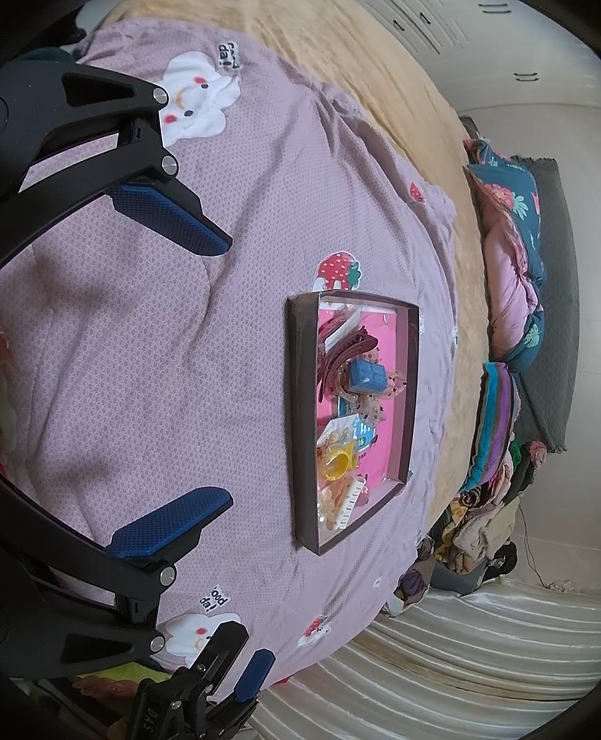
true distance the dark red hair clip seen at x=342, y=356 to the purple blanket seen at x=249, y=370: 4 inches
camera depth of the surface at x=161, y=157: 2 inches
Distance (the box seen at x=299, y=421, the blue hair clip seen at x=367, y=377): 3 inches
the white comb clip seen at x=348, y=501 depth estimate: 13 inches
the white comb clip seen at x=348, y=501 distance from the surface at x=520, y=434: 79 inches
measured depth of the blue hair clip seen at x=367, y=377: 12 inches
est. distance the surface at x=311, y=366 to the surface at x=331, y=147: 11 inches
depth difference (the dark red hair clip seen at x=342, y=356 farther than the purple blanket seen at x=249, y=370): 2 inches
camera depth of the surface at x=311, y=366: 10 inches
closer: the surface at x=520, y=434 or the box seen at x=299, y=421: The box seen at x=299, y=421
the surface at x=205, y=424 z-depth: 9 inches
